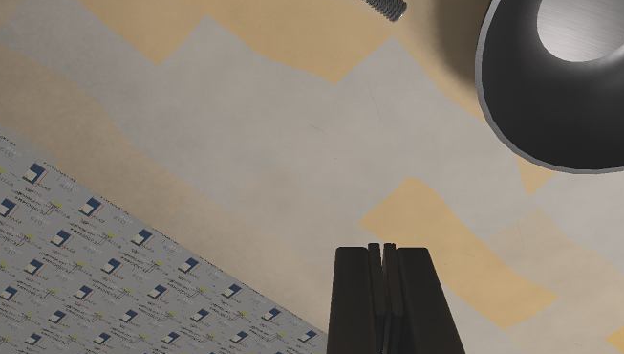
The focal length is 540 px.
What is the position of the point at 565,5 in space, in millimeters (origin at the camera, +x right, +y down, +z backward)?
(128, -86, -267)

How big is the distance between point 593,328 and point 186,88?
36.4 centimetres

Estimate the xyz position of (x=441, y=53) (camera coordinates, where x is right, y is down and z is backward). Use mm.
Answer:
(70, -67, -288)

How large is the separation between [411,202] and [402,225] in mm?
21

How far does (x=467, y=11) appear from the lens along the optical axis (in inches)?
10.81

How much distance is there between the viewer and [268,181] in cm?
34.3

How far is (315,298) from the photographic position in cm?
41.0

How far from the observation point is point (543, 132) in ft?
0.925

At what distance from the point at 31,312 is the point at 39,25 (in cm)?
183.6

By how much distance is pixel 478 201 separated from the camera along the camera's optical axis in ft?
1.148

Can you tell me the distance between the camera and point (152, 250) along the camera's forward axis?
5.456ft

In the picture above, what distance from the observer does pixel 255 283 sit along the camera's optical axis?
0.400 m

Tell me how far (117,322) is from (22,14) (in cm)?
177.5

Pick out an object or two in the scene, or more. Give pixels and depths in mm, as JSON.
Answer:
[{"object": "bowl", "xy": [609, 53], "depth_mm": 282}]

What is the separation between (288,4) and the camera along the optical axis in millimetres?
274
